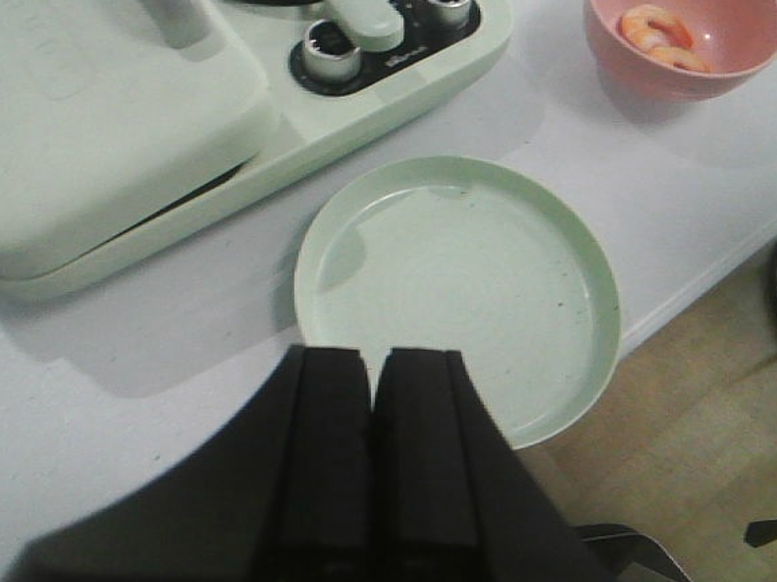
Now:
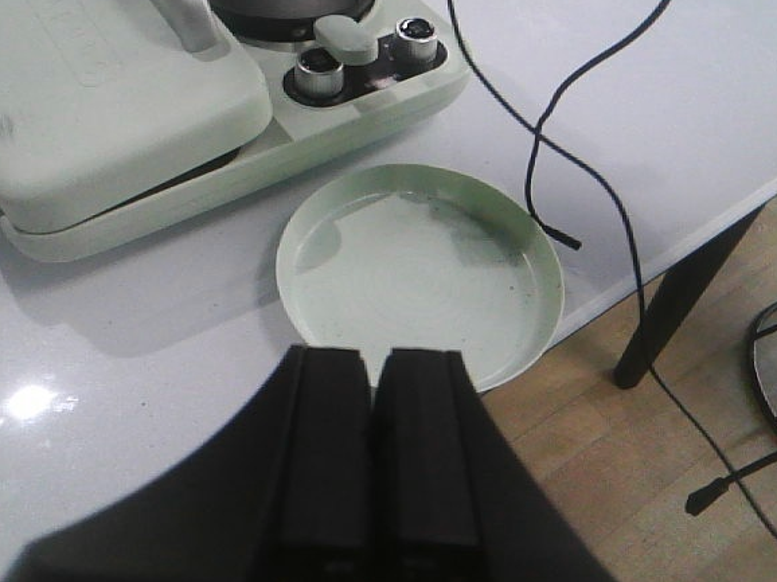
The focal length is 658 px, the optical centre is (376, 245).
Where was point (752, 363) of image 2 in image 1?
[775, 286]
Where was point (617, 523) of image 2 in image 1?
[635, 451]
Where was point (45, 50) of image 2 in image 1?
[3, 50]
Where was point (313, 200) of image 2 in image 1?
[332, 206]
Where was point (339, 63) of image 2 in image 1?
[356, 46]
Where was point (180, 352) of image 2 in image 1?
[191, 396]
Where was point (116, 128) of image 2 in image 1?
[96, 155]
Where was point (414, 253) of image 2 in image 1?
[448, 263]
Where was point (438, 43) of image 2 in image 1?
[472, 4]
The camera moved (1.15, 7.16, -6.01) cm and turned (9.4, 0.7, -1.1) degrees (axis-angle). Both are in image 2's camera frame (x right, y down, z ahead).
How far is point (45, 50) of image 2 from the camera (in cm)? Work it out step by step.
Same point in image 1: (3, 50)
Lens distortion: small
With the camera's turn undone = (3, 50) rotated by (-9.4, -0.7, 1.1) degrees = (8, 155)
Shift in y = 155 − 50 = 105 px
Pixels from centre = 155 − 245 = -90 px
Depth = (focal length × move down − pixels from centre × move ahead) / shift = (658 × 7.16 − (-90) × (-6.01)) / 105 = (4711.28 − 540.9) / 105 = 4170.38 / 105 = 39.7 cm
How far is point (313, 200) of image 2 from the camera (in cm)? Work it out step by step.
Same point in image 1: (332, 206)
Lens distortion: small
With the camera's turn undone = (332, 206) rotated by (-9.4, -0.7, 1.1) degrees = (323, 313)
Shift in y = 313 − 200 = 113 px
Pixels from centre = 313 − 245 = 68 px
Depth = (focal length × move down − pixels from centre × move ahead) / shift = (658 × 7.16 − 68 × (-6.01)) / 113 = (4711.28 − (-408.68)) / 113 = 5119.96 / 113 = 45.3 cm
